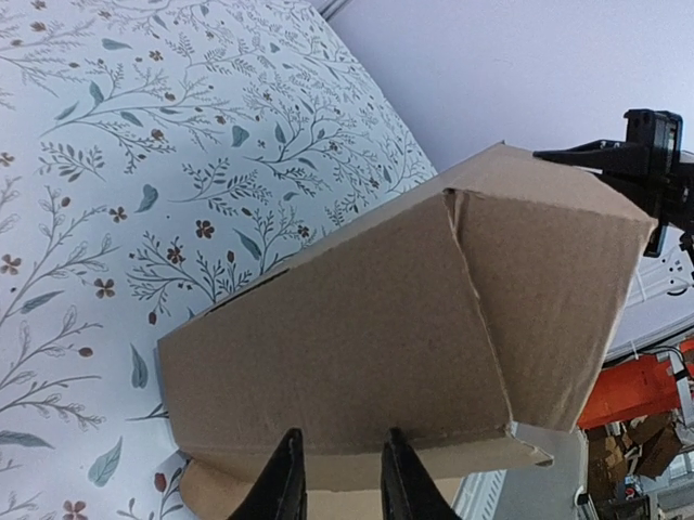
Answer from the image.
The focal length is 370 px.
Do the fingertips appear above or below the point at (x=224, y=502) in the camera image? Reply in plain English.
The fingertips appear above the point at (x=224, y=502) in the camera image.
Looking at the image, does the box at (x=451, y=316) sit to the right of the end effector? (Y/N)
Y.
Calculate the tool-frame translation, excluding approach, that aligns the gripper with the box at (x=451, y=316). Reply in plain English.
You'd move 2.7 cm right and 3.4 cm up.
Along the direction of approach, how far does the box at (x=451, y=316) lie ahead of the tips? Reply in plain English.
Roughly 1.4 cm.
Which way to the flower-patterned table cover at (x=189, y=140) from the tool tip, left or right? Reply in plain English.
Easy: left.
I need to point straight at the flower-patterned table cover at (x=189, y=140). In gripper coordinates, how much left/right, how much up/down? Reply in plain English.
You'd move 13.6 cm left and 5.4 cm up.
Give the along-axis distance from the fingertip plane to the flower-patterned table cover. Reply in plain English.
24.5 cm forward.
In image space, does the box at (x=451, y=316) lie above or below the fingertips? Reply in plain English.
In the image, the box at (x=451, y=316) is above the fingertips.
